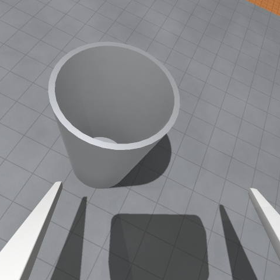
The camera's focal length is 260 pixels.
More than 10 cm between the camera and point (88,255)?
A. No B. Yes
B.
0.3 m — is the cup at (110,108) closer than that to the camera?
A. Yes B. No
A.
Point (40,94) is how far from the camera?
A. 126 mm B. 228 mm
B.
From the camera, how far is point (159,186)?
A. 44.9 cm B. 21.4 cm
B.
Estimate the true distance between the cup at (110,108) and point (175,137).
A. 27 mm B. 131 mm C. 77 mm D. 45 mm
C.
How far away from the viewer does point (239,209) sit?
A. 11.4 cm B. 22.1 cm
B.
